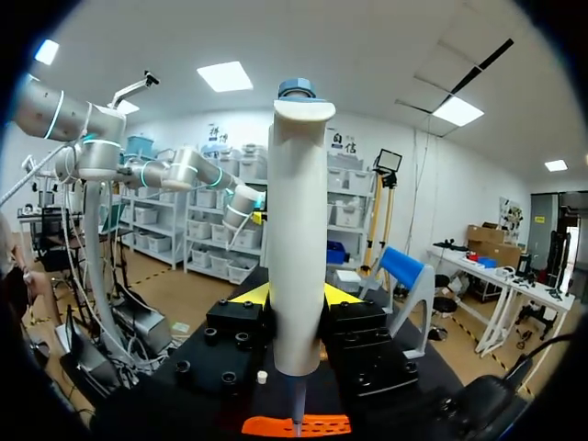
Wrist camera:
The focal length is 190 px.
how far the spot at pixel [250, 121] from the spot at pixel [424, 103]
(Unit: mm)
2571mm

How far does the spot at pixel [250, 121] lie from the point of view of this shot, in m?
2.756m

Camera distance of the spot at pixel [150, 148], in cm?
269.4cm

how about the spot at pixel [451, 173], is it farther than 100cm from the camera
yes

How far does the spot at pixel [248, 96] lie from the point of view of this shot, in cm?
241.1cm

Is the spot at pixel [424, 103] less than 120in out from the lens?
yes

